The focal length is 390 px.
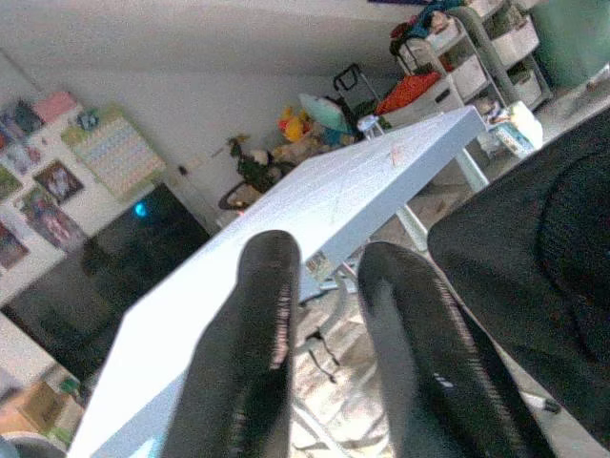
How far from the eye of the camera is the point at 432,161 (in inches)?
23.87

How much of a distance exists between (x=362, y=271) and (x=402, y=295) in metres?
0.023

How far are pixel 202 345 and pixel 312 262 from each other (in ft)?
1.506

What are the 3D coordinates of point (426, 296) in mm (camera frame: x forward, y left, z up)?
(71, -21, -13)

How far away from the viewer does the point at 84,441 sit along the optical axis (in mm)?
496

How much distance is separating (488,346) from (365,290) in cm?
3.3

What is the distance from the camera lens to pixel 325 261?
0.532 meters

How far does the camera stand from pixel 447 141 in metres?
0.618

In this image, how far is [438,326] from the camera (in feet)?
0.210

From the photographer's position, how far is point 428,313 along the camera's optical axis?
6.7 cm

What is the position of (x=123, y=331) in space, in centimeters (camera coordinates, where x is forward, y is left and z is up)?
(91.6, 43.6, -24.7)

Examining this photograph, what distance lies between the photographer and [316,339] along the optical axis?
3.157 feet

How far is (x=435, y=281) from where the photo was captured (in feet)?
0.247
